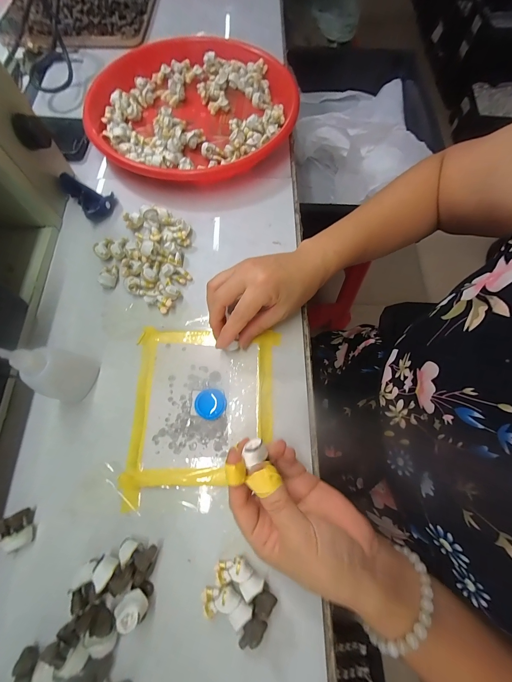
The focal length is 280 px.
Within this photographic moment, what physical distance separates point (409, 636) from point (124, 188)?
0.525 m

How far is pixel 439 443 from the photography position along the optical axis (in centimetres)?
22.1

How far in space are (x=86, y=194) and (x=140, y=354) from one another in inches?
9.20

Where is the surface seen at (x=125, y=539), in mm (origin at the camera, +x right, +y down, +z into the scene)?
(-106, 162, 226)

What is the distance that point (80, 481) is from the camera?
0.248 m

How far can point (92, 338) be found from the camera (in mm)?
301

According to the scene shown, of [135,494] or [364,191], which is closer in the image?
[135,494]

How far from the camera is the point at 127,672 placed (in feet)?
0.677

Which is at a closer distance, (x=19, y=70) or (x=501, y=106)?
(x=19, y=70)

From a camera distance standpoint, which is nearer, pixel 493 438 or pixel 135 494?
pixel 493 438

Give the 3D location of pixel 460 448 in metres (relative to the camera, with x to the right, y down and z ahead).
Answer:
(0.152, 0.080, 0.205)

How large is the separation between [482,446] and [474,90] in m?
2.200

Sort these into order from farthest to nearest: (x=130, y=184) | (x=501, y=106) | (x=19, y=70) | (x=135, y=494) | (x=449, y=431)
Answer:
(x=501, y=106), (x=19, y=70), (x=130, y=184), (x=135, y=494), (x=449, y=431)

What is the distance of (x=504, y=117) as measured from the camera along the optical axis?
59.22 inches

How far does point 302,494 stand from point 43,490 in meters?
0.227

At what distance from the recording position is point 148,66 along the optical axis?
42.8 centimetres

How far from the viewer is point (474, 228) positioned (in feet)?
0.941

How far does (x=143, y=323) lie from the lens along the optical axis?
12.02 inches

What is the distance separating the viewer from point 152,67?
1.418 feet

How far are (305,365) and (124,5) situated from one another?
2.440 ft

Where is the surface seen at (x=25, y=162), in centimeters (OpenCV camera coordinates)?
(-25.2, -19.5, 30.2)

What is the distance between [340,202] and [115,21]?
516mm

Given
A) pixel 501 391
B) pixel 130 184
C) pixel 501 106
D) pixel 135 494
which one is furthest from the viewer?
pixel 501 106
